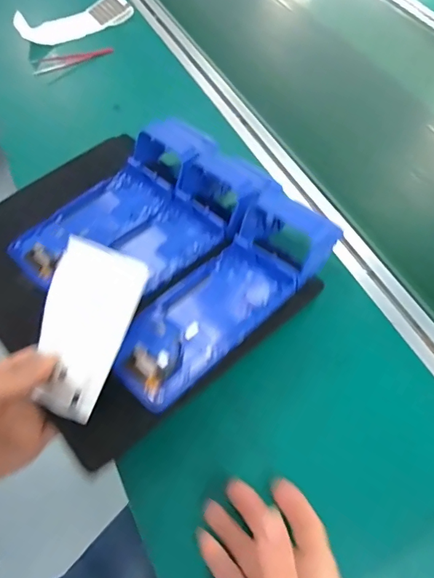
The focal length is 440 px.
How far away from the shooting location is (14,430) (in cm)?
37.0

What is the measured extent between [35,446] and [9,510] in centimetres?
89.0

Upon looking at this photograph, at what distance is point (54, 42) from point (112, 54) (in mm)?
107

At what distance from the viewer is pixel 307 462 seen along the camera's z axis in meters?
0.505

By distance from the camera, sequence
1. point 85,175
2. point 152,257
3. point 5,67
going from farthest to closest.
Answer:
point 5,67 > point 85,175 > point 152,257

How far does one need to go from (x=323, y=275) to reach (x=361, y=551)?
0.301 meters

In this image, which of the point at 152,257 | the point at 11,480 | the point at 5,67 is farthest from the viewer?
the point at 11,480

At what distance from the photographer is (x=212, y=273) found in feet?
1.390

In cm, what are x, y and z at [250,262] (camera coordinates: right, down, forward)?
(3.4, -2.6, 42.6)

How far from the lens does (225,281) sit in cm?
41.4

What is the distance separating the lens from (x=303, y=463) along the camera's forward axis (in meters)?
0.505

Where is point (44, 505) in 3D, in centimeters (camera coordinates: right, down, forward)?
(-41.6, 52.6, 113.5)

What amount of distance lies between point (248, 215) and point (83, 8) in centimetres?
68.6

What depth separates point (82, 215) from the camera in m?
0.504

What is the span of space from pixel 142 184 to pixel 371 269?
0.931ft

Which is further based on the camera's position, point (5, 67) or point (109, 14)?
point (109, 14)

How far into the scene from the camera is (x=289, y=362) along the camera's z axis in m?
0.507

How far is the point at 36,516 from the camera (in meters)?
1.117

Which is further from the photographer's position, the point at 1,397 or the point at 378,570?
the point at 378,570

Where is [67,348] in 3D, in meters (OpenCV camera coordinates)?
(-0.117, 0.047, 0.363)

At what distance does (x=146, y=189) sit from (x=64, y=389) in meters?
0.254

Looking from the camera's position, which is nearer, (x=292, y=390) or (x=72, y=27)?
(x=292, y=390)

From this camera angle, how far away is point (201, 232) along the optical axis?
45.6cm
